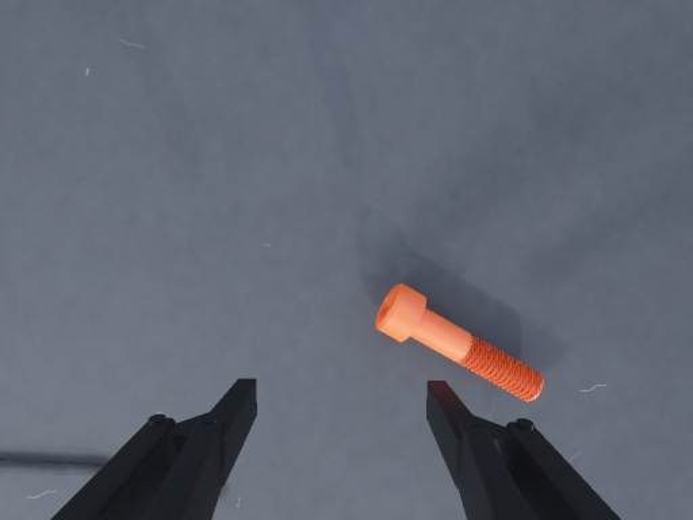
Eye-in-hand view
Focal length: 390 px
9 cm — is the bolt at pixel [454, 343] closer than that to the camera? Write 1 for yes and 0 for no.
0
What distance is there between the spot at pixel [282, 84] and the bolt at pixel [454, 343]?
14.8 cm
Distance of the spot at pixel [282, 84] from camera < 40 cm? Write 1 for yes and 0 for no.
1
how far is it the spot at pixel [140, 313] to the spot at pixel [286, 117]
12.2 cm
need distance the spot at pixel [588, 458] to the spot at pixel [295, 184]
21.3 cm
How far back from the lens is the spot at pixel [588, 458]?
21.1 cm
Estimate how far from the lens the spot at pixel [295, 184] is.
19.4 cm
